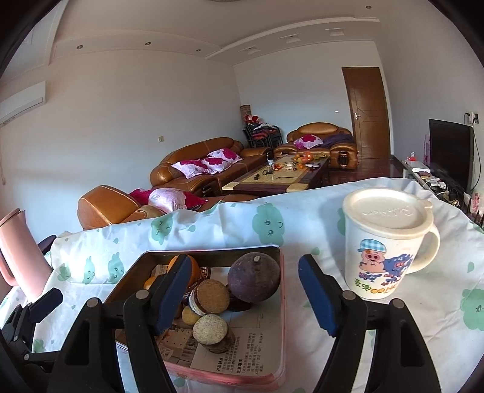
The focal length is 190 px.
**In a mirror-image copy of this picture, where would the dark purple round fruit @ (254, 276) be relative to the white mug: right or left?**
Right.

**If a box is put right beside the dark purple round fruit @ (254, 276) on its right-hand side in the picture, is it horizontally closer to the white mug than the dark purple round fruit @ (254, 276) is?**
Yes.

